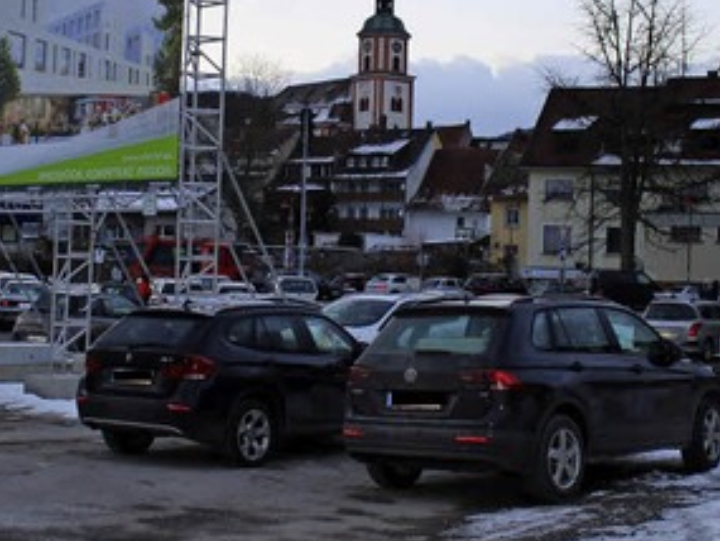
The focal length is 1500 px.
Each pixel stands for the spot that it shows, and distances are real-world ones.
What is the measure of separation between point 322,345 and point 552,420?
3.84 meters

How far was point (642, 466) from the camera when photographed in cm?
1483

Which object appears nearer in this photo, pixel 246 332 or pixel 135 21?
pixel 246 332

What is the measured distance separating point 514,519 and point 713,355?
1143 inches

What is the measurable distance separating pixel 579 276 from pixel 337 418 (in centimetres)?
5458

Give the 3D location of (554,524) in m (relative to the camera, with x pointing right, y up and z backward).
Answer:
(1.41, -1.86, -11.18)

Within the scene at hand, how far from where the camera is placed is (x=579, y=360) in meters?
12.6

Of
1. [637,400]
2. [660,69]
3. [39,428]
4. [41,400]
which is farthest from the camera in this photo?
[660,69]

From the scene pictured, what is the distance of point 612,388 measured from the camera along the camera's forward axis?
12918 millimetres

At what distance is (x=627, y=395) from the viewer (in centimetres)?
1311

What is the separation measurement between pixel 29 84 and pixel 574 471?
16647mm

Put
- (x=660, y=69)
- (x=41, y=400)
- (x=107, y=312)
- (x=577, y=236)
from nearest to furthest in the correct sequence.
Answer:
(x=41, y=400), (x=107, y=312), (x=660, y=69), (x=577, y=236)

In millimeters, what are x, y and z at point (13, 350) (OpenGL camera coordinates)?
(-6018, -1387, -25823)

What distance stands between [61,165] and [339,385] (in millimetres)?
11514

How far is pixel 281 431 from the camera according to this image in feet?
48.4

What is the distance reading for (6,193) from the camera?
2687cm

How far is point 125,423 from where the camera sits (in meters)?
14.6

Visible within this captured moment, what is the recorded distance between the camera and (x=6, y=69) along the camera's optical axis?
88.7 ft

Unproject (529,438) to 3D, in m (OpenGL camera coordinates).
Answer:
(1.31, -1.31, -11.86)

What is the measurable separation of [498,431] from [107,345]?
4.77m

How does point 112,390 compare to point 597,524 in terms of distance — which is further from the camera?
point 112,390

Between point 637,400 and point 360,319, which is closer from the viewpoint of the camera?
point 637,400

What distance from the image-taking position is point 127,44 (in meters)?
24.2
